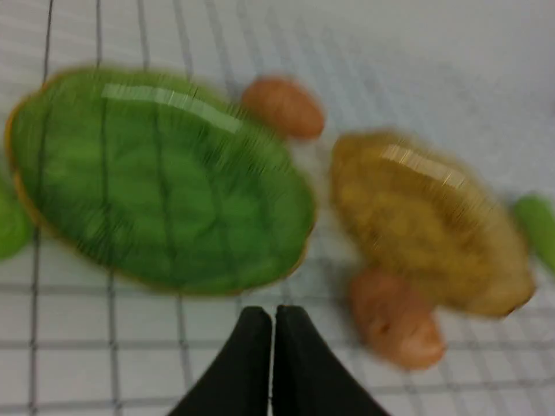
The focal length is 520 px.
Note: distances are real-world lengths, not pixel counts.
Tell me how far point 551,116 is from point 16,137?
0.948m

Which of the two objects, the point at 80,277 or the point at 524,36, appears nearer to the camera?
the point at 80,277

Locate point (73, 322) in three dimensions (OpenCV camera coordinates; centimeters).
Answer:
(-12.9, 7.3, 32.8)

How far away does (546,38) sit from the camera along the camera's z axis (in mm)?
935

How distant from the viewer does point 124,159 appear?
1.391 feet

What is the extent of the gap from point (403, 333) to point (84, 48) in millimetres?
377

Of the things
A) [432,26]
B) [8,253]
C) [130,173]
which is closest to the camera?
[8,253]

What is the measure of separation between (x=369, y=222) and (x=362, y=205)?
2.1 cm

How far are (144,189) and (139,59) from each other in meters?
0.168

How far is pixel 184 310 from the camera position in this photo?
370 mm

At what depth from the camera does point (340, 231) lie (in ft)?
1.632

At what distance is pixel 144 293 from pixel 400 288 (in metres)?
0.196

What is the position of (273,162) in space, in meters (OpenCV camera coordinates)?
(-0.004, -0.043, 0.488)

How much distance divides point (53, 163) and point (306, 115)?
0.255 metres

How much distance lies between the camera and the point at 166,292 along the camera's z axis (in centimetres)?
37.1

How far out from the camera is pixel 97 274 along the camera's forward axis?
0.354 metres

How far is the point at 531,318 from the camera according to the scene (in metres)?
0.562

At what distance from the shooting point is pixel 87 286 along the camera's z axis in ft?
1.135

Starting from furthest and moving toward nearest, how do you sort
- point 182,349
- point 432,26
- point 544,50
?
point 544,50, point 432,26, point 182,349

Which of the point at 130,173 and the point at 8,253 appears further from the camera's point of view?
the point at 130,173

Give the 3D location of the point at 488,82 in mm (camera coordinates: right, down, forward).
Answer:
(373, -222, 941)

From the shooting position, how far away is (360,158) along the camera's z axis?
57.9cm

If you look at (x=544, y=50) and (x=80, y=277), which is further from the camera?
(x=544, y=50)
